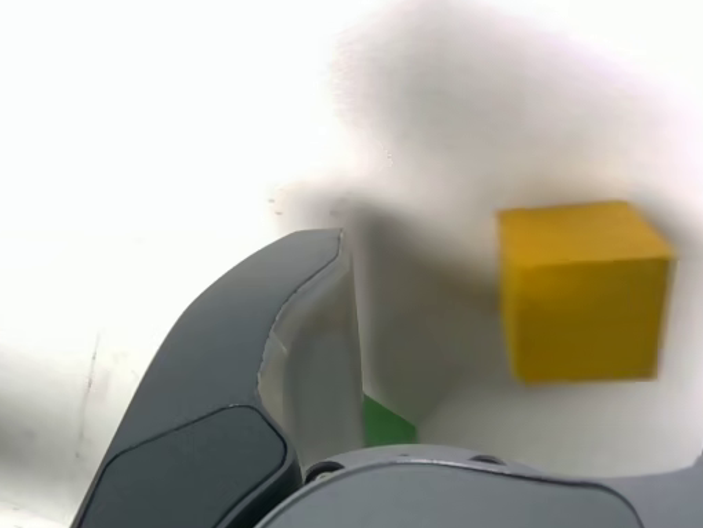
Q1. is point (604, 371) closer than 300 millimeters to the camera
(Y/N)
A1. Y

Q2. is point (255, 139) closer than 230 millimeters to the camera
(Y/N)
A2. Y

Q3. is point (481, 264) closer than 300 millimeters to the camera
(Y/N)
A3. Y

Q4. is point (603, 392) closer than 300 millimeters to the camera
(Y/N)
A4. Y

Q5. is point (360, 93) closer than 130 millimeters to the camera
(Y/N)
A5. N

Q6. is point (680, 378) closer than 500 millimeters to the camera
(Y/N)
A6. Y

